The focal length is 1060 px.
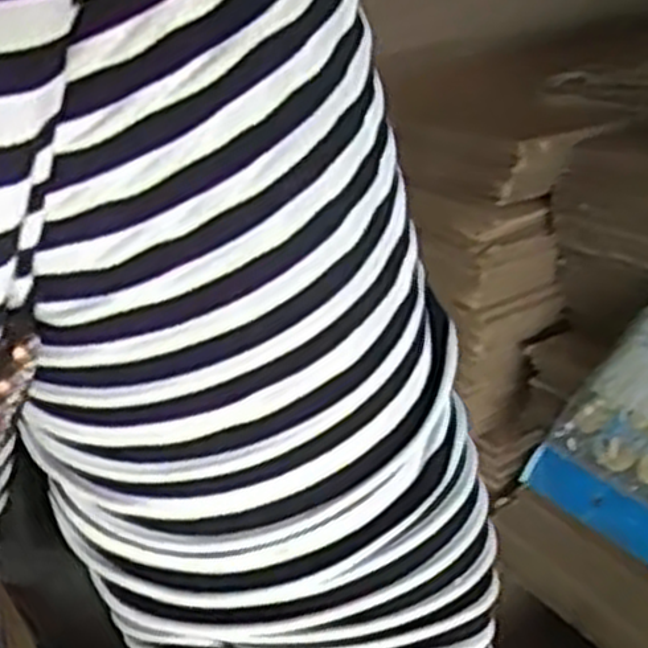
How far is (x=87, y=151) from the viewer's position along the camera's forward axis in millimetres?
210

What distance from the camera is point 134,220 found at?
218 mm

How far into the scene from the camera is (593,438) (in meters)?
0.718

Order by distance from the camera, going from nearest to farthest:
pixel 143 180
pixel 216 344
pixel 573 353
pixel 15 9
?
pixel 15 9, pixel 143 180, pixel 216 344, pixel 573 353

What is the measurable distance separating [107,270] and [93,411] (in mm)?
40

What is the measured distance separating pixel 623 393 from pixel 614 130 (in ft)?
0.877

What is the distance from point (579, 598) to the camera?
2.269ft

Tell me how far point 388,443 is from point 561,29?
38.73 inches

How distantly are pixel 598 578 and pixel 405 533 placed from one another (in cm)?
46.3

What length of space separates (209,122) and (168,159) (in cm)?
1.1

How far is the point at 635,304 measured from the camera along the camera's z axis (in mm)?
774

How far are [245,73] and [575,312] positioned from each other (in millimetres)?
649

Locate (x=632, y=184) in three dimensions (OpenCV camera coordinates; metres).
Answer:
(0.241, -0.109, 0.814)

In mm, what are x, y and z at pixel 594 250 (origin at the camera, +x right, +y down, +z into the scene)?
(213, -58, 822)

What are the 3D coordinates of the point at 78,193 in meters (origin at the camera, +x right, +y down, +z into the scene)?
(-0.047, -0.025, 0.212)

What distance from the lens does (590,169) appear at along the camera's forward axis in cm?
84.8

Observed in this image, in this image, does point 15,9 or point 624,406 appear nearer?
point 15,9

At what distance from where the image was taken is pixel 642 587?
68.2cm

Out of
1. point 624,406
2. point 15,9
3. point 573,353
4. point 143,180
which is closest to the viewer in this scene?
point 15,9

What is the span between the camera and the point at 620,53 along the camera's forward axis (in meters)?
1.122

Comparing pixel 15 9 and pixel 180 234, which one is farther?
pixel 180 234

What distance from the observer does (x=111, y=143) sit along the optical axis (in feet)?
0.692
